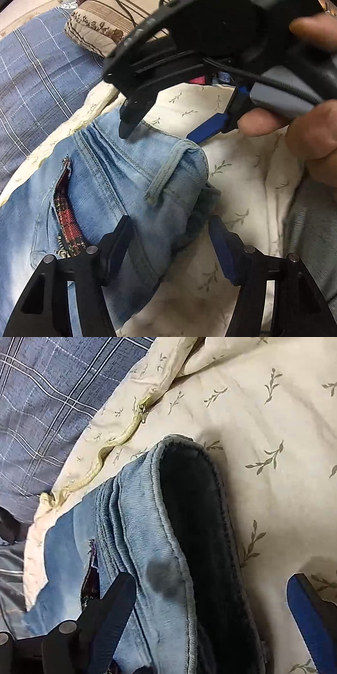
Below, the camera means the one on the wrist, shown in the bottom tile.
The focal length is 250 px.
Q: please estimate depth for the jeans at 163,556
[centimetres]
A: 12.6 cm
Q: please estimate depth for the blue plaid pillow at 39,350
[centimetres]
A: 31.8 cm
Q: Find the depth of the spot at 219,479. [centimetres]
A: 15.6 cm
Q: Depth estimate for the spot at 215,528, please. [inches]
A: 5.7 in
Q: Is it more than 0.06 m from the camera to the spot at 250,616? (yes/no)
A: yes
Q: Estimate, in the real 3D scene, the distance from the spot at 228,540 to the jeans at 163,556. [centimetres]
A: 4.0 cm
